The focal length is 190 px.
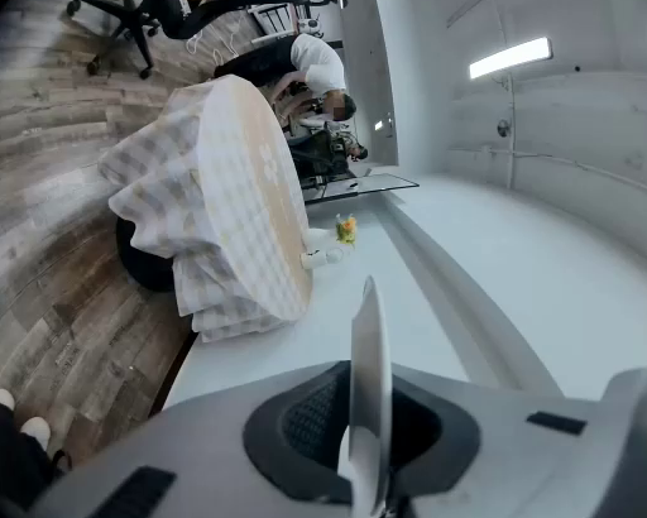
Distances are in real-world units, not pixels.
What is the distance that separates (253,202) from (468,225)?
123.6cm

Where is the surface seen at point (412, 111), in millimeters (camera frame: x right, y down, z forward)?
(1397, -2488, 2504)

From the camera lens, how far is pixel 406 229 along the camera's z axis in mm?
1416

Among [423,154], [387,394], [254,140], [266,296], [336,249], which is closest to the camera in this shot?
[387,394]

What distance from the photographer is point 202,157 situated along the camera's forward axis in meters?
0.348

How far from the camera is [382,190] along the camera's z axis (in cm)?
157.8

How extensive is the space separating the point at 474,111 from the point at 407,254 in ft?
9.228

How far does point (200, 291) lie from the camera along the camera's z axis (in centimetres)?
43.7

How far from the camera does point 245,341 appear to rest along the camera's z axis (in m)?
0.858

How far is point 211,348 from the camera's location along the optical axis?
0.861 m

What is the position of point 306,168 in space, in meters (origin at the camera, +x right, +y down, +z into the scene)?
(-0.205, -0.995, 2.013)

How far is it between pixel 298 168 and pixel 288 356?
1.921m

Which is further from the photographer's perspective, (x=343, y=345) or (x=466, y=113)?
(x=466, y=113)

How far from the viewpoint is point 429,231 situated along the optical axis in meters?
1.050

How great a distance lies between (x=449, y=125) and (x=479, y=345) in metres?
3.724

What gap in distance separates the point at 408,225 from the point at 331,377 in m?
1.458

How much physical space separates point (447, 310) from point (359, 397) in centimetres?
83.6

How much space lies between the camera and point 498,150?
1545 mm

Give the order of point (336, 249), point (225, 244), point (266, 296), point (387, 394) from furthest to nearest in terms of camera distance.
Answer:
point (336, 249), point (266, 296), point (225, 244), point (387, 394)

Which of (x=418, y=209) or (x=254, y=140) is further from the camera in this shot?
(x=418, y=209)

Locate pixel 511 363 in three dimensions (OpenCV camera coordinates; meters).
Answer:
(0.615, 0.356, 0.405)

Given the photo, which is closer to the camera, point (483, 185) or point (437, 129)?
point (483, 185)

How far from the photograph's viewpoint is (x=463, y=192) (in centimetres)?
167.2
